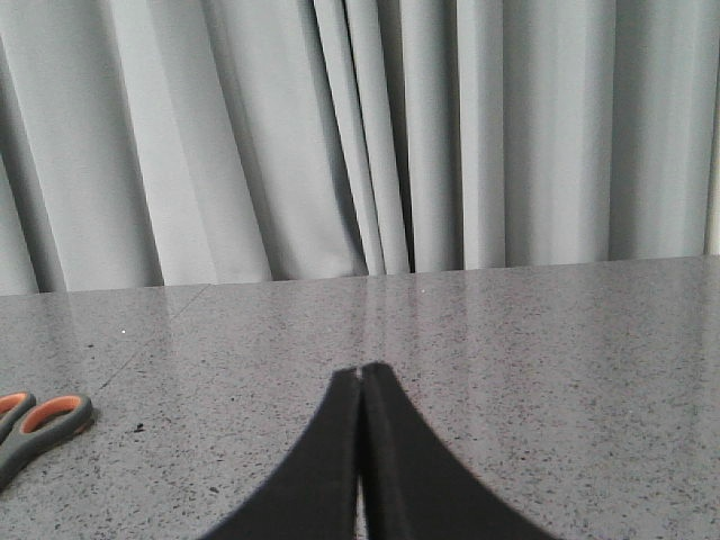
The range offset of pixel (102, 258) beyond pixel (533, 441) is 35.4 centimetres.
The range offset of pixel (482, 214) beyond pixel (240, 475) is 32.1 centimetres.
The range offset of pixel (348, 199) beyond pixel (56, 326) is 10.7 centimetres.
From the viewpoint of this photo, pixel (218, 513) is 27.1 centimetres away.
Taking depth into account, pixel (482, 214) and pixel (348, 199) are 15.8 centimetres apart.
